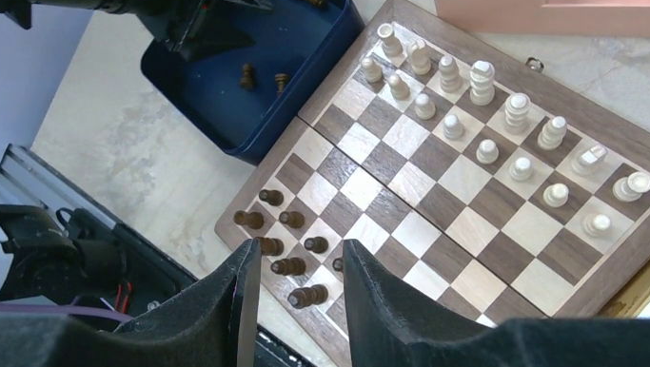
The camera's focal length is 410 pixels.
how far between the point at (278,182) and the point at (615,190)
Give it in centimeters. 26.7
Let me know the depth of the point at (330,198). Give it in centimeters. 37.4
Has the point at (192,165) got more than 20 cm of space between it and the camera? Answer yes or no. yes
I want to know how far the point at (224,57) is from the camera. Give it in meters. 0.481
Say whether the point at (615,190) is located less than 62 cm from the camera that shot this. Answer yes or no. yes
